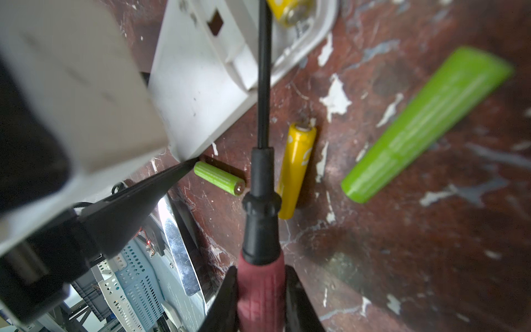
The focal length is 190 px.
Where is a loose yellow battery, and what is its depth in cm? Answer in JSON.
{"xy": [296, 169], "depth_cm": 7.7}
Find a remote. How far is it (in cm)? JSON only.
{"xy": [201, 86], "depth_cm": 8.5}
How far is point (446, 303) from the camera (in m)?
0.064
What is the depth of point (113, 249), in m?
0.097
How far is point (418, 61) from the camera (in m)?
0.049
